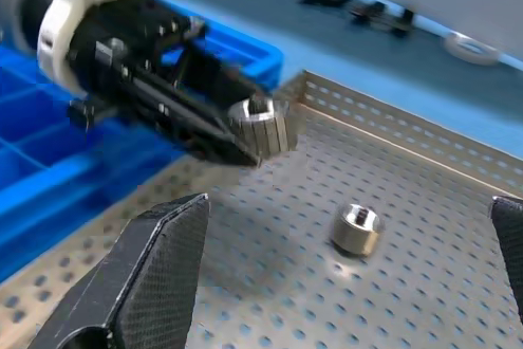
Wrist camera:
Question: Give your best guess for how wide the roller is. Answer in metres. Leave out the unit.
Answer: 0.035

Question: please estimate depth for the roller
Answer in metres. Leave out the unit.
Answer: 0.297

